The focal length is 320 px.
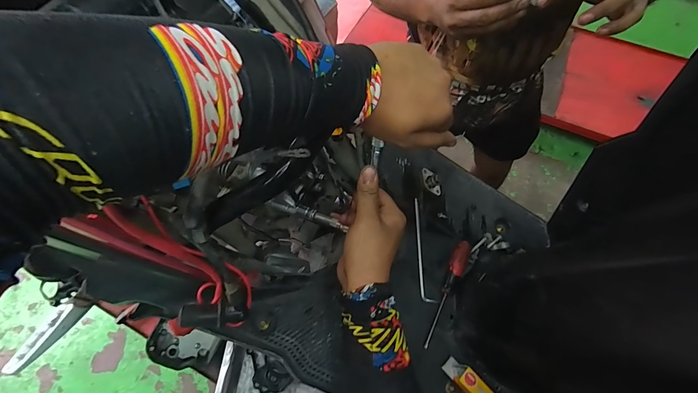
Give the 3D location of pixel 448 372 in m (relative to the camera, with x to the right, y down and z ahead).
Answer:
(0.135, 0.239, 0.436)

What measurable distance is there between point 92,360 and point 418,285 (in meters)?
1.503

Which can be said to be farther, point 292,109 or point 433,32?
point 433,32

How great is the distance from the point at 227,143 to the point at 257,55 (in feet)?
0.178

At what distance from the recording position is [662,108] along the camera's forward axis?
0.329 metres

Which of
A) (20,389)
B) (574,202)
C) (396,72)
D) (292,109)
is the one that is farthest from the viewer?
(20,389)

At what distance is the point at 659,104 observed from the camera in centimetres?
33.1

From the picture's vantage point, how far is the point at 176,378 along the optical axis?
1266 mm

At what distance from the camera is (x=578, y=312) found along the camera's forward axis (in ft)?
1.120

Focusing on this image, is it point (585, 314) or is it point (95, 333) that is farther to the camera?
point (95, 333)

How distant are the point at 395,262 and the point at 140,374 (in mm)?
1333

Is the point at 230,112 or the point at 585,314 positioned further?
the point at 585,314

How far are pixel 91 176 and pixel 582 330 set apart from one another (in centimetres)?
42.6

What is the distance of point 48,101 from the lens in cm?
11.5

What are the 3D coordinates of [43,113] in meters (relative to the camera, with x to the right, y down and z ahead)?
(-0.108, -0.029, 0.113)

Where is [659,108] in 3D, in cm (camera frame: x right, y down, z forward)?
(32.1, -9.1, 33.2)

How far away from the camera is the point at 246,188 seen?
0.977 feet

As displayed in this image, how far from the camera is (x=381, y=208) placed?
0.372 m

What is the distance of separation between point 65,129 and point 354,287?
27.2cm

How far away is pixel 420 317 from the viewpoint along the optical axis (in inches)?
17.85

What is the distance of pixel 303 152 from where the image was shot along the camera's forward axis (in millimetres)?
286

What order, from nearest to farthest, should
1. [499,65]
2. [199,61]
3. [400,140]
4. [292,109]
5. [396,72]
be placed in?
[199,61] < [292,109] < [396,72] < [400,140] < [499,65]

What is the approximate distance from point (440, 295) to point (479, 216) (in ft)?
0.512
